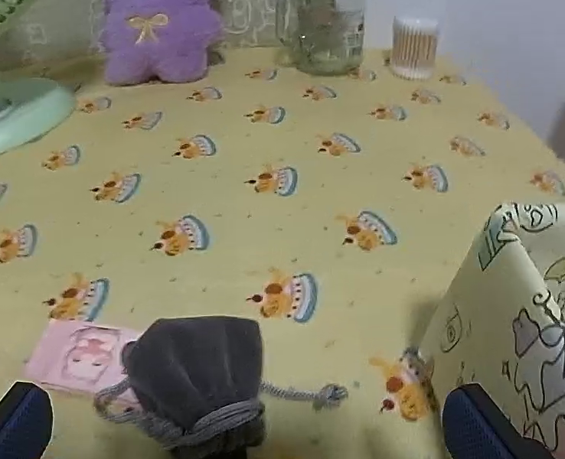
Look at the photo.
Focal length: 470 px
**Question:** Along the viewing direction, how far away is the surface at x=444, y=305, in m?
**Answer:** I'd estimate 0.185 m.

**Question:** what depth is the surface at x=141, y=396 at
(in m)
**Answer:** The surface at x=141, y=396 sits about 0.161 m away.

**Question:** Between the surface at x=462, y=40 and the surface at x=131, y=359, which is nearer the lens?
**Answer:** The surface at x=131, y=359 is the nearer one.

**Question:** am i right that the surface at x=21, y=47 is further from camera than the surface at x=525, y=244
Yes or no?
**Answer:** yes

